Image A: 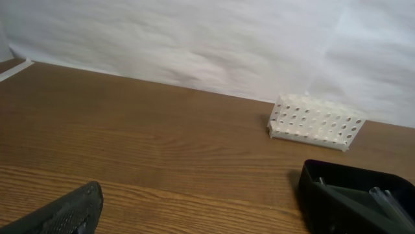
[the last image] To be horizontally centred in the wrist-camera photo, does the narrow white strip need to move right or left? right
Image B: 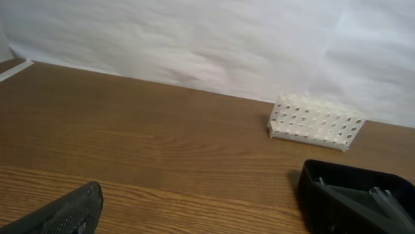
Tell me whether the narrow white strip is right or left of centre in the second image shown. left
